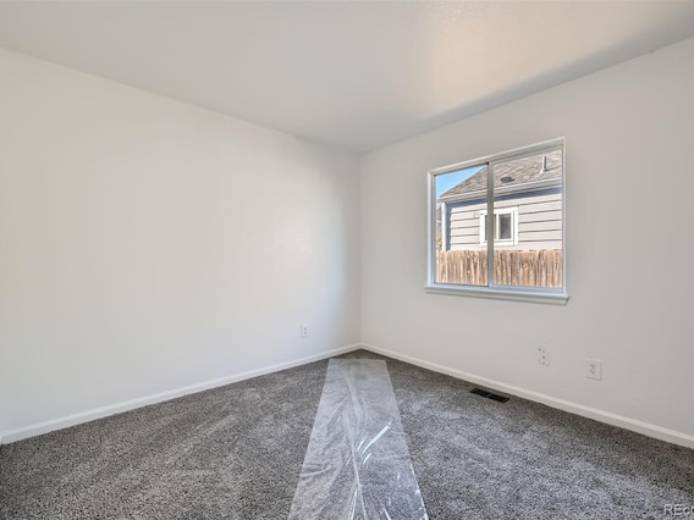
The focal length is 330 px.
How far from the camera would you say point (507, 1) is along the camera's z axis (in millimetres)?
1588

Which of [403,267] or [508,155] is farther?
[403,267]

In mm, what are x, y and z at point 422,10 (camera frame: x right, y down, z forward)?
(384, -1270, 1657)

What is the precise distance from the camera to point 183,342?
8.65ft

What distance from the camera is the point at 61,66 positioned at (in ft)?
7.02

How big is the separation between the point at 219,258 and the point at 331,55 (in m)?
1.79

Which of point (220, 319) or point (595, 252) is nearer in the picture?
point (595, 252)

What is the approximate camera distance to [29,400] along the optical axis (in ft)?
6.68

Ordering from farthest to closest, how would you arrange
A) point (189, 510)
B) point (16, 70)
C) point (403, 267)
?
point (403, 267) > point (16, 70) > point (189, 510)

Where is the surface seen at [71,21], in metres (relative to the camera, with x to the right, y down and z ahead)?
(-1.46, -1.27, 1.76)

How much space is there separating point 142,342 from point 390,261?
2380 millimetres

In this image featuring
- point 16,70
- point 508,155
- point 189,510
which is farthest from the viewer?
point 508,155

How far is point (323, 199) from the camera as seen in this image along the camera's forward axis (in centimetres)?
357

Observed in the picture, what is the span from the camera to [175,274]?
2596 millimetres

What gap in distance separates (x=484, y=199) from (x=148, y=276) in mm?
2812

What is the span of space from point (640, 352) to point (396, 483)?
1716 millimetres

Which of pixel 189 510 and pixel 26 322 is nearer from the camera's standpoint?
pixel 189 510

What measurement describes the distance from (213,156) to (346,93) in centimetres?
123

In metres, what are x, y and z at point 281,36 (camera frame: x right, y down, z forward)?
(-0.37, -1.26, 1.85)

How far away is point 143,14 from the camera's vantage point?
1.70 metres

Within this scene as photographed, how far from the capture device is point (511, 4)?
160cm

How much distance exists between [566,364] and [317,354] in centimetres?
223

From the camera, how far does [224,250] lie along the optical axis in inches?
112
